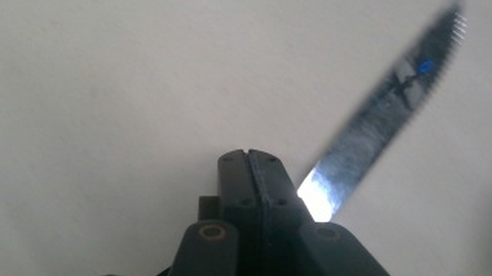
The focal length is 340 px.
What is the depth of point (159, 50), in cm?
12.1
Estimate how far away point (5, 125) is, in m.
0.12
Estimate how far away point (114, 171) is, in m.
0.12
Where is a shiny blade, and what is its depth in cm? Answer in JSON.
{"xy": [398, 96], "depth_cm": 11.3}
